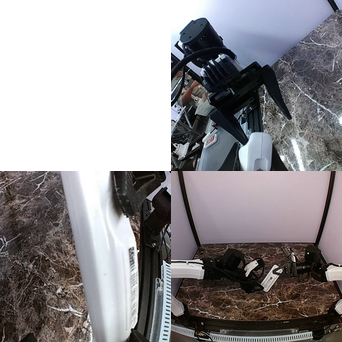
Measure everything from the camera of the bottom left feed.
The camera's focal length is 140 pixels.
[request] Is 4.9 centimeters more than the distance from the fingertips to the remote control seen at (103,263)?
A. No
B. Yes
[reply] A
